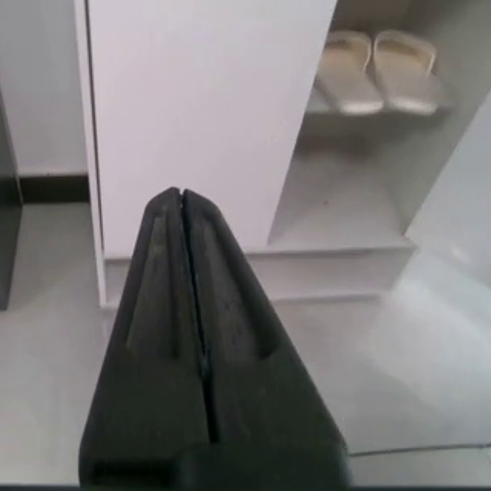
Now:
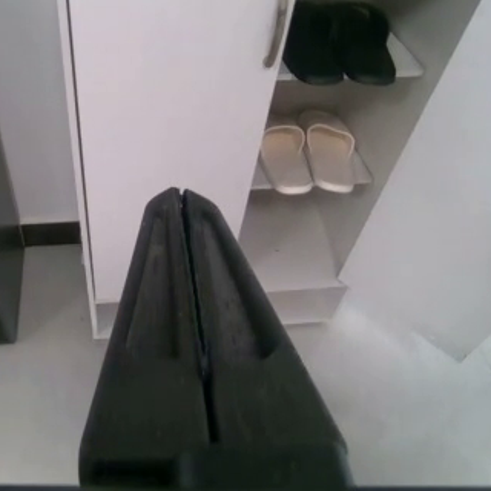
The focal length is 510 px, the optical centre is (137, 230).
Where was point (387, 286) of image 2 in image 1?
[474, 240]
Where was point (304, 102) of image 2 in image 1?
[368, 16]
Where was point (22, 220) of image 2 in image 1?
[20, 171]
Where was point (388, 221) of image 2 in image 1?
[484, 151]
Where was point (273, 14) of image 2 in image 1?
out of view
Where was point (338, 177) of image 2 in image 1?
[417, 93]
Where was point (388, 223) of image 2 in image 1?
[483, 153]
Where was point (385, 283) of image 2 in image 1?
[472, 236]
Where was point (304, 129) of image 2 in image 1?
[370, 40]
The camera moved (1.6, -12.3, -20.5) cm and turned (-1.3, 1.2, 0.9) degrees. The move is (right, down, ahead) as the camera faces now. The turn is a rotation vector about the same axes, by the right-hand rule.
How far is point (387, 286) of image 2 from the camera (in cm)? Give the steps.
In image 1: (474, 240)
Lens distortion: small
With the camera's turn undone = (474, 240) rotated by (1.3, -1.2, -0.9) degrees = (459, 223)
Shift in x = 459 - 387 = 72 px
Pixels from centre = 459 - 137 = 322 px
Depth = (focal length * move right - pixels from centre * move ahead) / shift = (510 * 1.6 - 322 * (-20.5)) / 72 = (816 - (-6601)) / 72 = 7417 / 72 = 103.0 cm
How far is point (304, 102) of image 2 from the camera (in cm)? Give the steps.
In image 1: (368, 16)
Lens distortion: small
With the camera's turn undone = (368, 16) rotated by (1.3, -1.2, -0.9) degrees = (354, 1)
Shift in y = 1 - 102 = -101 px
Pixels from centre = 1 - 230 = -229 px
Depth = (focal length * move down - pixels from centre * move ahead) / shift = (510 * (-12.3) - (-229) * (-20.5)) / (-101) = (-6273 - 4694.5) / (-101) = -10967.5 / (-101) = 108.6 cm
